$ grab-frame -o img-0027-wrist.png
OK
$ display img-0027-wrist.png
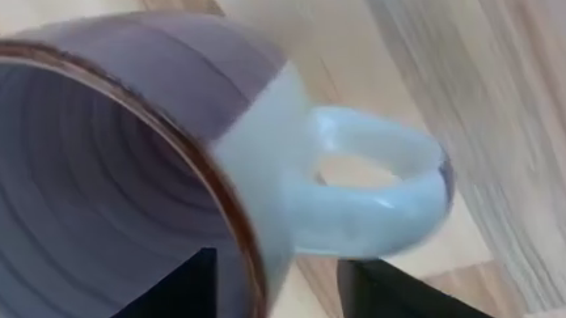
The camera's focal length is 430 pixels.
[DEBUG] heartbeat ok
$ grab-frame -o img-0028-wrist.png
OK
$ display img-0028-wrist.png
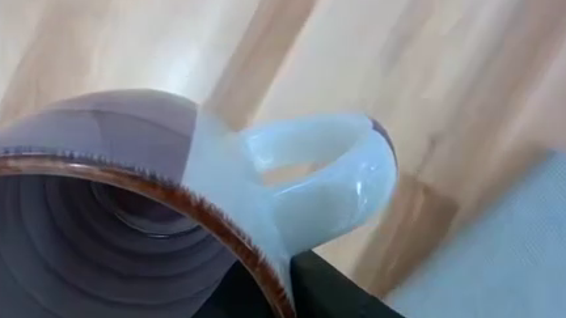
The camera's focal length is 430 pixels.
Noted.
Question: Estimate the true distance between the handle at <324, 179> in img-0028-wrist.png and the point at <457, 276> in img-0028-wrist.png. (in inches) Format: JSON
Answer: {"result_in": 6.7}

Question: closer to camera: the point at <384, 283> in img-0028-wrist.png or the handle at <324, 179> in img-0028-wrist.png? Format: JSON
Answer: {"result": "handle at <324, 179> in img-0028-wrist.png"}

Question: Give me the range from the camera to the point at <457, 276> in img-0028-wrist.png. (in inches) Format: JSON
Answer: {"result_in": 9.4}

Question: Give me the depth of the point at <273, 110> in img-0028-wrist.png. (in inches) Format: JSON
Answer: {"result_in": 9.6}

